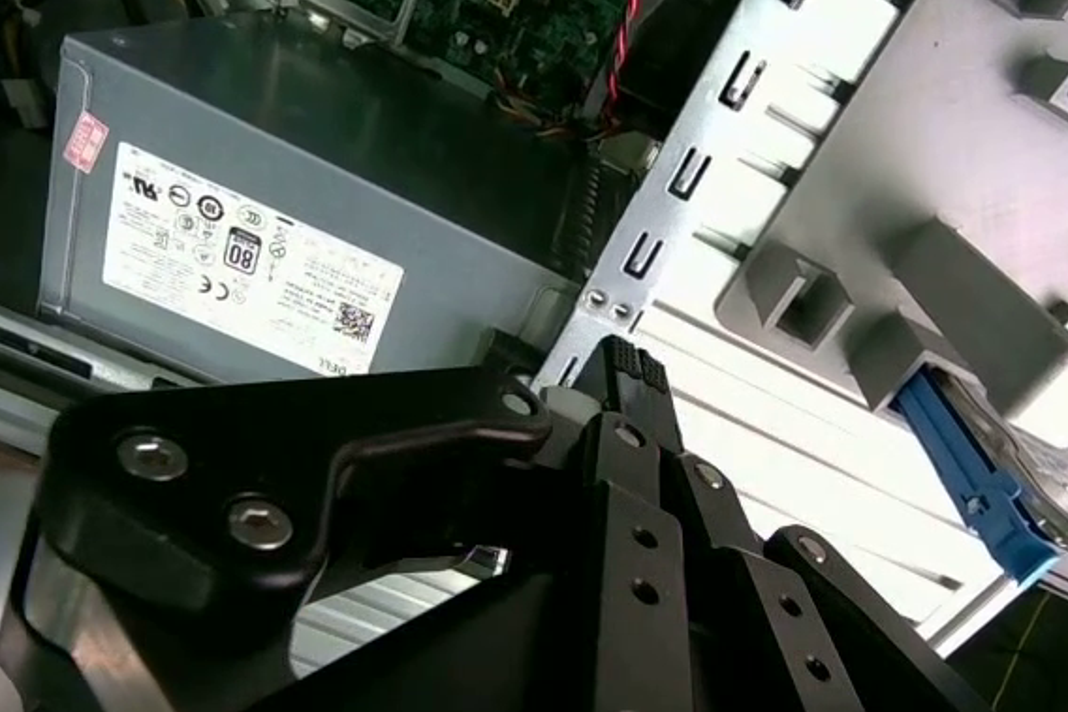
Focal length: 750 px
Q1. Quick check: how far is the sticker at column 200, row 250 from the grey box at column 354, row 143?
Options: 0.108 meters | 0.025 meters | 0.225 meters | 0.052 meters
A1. 0.052 meters

